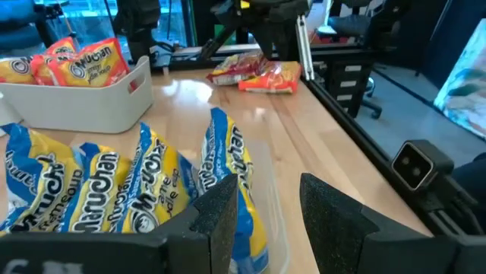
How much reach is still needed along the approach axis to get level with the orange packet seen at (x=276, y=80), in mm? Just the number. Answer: 392
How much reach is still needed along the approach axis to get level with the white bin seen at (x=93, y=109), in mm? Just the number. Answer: 256
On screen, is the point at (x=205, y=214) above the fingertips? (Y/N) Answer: N
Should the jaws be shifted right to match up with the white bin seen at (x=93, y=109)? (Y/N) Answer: N
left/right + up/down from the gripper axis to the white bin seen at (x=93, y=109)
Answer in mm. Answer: 235 left, 27 down
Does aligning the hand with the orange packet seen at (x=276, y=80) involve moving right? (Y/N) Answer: Y
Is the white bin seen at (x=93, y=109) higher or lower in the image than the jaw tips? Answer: higher
